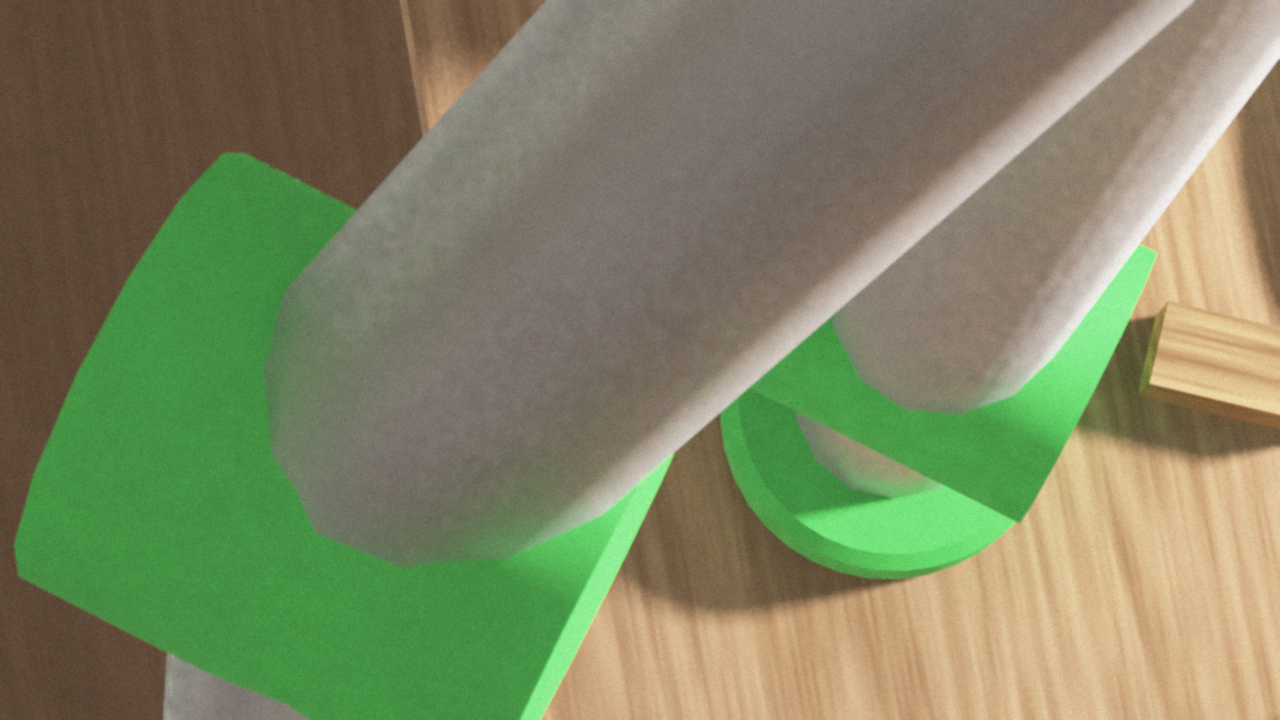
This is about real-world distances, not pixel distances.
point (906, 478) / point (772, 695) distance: 101 mm
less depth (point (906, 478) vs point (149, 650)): point (906, 478)
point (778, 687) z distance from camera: 1052 mm
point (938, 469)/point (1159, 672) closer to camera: point (938, 469)
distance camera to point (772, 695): 1051 mm
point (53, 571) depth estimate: 547 mm
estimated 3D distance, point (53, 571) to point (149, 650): 1194 mm
